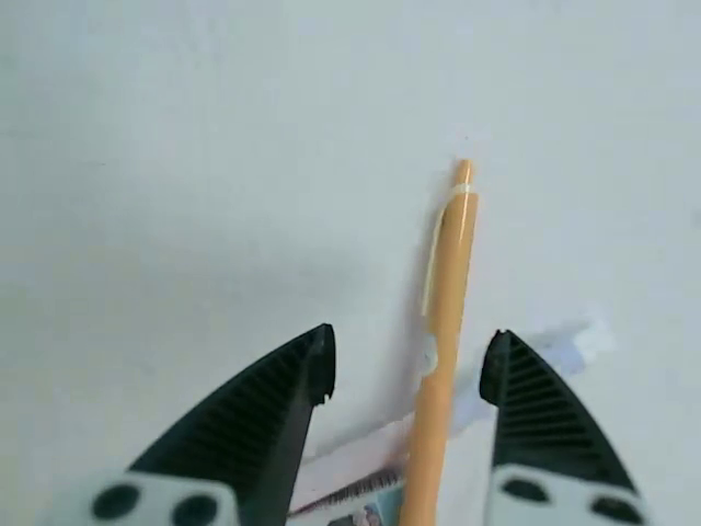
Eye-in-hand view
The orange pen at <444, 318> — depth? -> Somewhere near 0.18 m.
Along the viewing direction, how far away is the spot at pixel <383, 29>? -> Depth: 0.19 m.
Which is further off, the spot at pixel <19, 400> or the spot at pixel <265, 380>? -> Looks like the spot at pixel <19, 400>.
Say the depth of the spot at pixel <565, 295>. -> Estimated at 0.19 m.
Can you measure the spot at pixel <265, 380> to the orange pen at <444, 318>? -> My estimate is 0.09 m.
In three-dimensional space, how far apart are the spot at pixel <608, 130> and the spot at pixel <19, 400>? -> Somewhere around 0.24 m.
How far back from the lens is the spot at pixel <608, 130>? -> Close to 0.19 m.
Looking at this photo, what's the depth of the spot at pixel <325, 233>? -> It's 0.19 m away.
